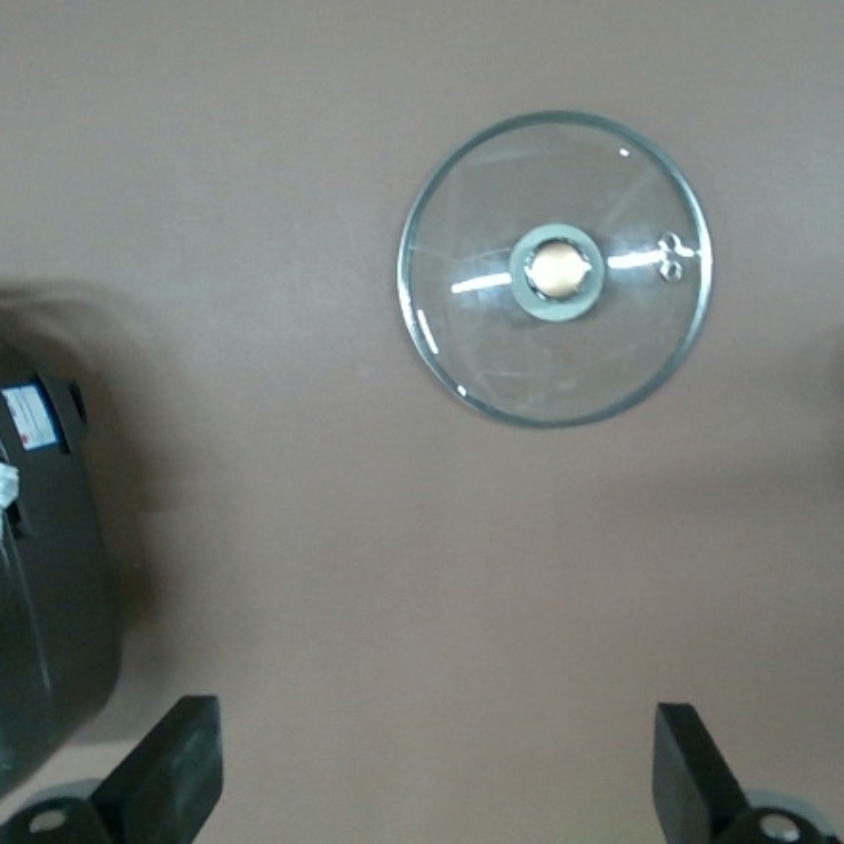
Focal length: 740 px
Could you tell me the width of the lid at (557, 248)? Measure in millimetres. It's about 244 mm across.
